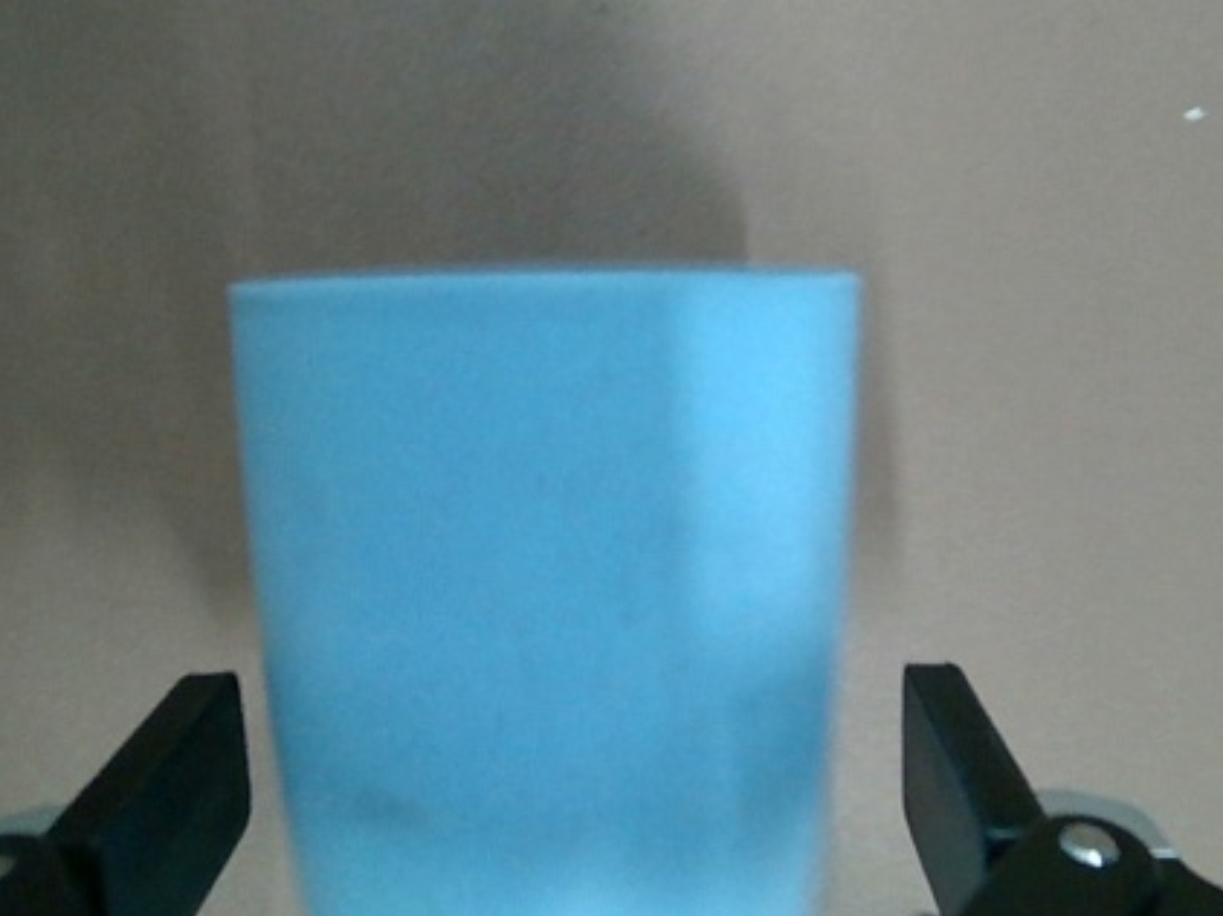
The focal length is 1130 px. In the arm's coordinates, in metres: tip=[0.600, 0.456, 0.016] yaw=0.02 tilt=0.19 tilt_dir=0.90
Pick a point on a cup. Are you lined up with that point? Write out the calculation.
Cup: pixel (549, 494)
Where the gripper would land: (576, 717)
Offset right in the picture: about -0.005 m
Offset up in the picture: about 0.038 m
Picture right, in the arm's axes = (cos(yaw), sin(yaw)) = (cos(0.02), sin(0.02)) = (1.000, 0.020)
Picture up, in the arm's axes = (-sin(yaw), cos(yaw)) = (-0.020, 1.000)
Move = offset right * picture right + offset up * picture up = -0.005 * (1.000, 0.020) + 0.038 * (-0.020, 1.000) = (-0.006, 0.038) m
Target = tip + move = (0.600, 0.456) + (-0.006, 0.038) = (0.594, 0.494) m
Length of the move = sqrt((-0.006)^2 + 0.038^2) = 0.038 m
Lined up (within 0.02 m)? 0.038 >= 0.02, so no
